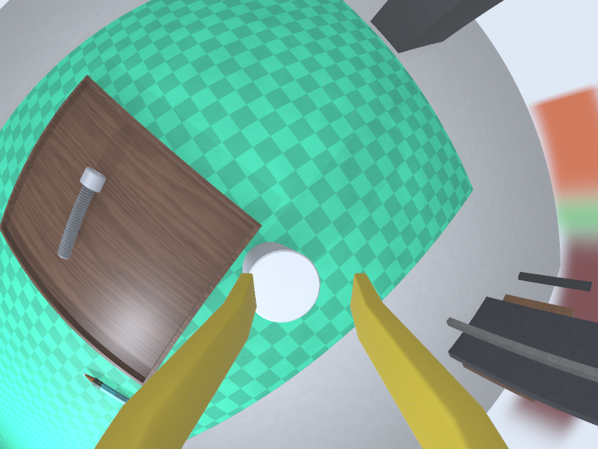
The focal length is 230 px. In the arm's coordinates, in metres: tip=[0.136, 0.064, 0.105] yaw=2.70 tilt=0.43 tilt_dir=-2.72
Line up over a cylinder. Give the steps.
Cylinder: at (281, 281)
Going straight down, the gripper lands at: (289, 278)
Offset right in the image ≈ -0.005 m
Offset up in the image ≈ -0.001 m
Image right, in the arm's axes = (cos(yaw), sin(yaw)) = (cos(2.70), sin(2.70)) = (-0.904, 0.427)
Image up, in the arm's axes = (-sin(yaw), cos(yaw)) = (-0.427, -0.904)
Move = offset right · image right + offset up · image up = -0.005 · (-0.904, 0.427) + (-0.001) · (-0.427, -0.904) = (0.005, -0.001) m
Target = tip + move = (0.136, 0.064) + (0.005, -0.001) = (0.141, 0.063) m
Distance to move = √(0.005² + (-0.001)²) = 0.005 m
Lined up to begin with (within 0.02 m)? 0.005 < 0.02, so yes
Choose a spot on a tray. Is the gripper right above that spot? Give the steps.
Tray: at (122, 232)
Going straight down, the gripper lands at: (289, 278)
Offset right in the image ≈ -0.149 m
Offset up in the image ≈ 0.029 m
Image right, in the arm's axes = (cos(yaw), sin(yaw)) = (cos(2.70), sin(2.70)) = (-0.904, 0.427)
Image up, in the arm's axes = (-sin(yaw), cos(yaw)) = (-0.427, -0.904)
Move = offset right · image right + offset up · image up = -0.149 · (-0.904, 0.427) + 0.029 · (-0.427, -0.904) = (0.122, -0.090) m
Target = tip + move = (0.136, 0.064) + (0.122, -0.090) = (0.258, -0.026) m
Distance to move = √(0.122² + (-0.090)²) = 0.152 m
Lined up (within 0.02 m)? 0.152 ≥ 0.02, so no
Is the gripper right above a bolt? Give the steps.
Bolt: at (80, 209)
Going straight down, the gripper lands at: (289, 278)
Offset right in the image ≈ -0.190 m
Offset up in the image ≈ 0.052 m
Image right, in the arm's axes = (cos(yaw), sin(yaw)) = (cos(2.70), sin(2.70)) = (-0.904, 0.427)
Image up, in the arm's axes = (-sin(yaw), cos(yaw)) = (-0.427, -0.904)
Move = offset right · image right + offset up · image up = -0.190 · (-0.904, 0.427) + 0.052 · (-0.427, -0.904) = (0.150, -0.128) m
Target = tip + move = (0.136, 0.064) + (0.150, -0.128) = (0.286, -0.064) m
Distance to move = √(0.150² + (-0.128)²) = 0.197 m
Lined up (within 0.02 m)? 0.197 ≥ 0.02, so no
